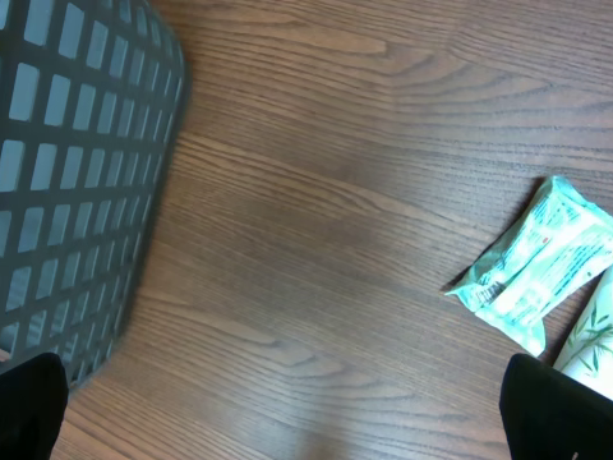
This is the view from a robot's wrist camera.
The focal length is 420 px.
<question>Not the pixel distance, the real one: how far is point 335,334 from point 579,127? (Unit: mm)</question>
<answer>Close to 262mm.</answer>
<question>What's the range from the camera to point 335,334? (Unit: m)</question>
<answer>0.389m, roughly.</answer>
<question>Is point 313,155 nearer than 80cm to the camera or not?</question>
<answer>Yes.</answer>
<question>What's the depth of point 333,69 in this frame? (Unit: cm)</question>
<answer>It's 36.4cm away.</answer>
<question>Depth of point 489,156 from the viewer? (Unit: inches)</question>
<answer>The camera is 13.8in from point 489,156.</answer>
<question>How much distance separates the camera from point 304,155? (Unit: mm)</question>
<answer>About 376mm from the camera.</answer>
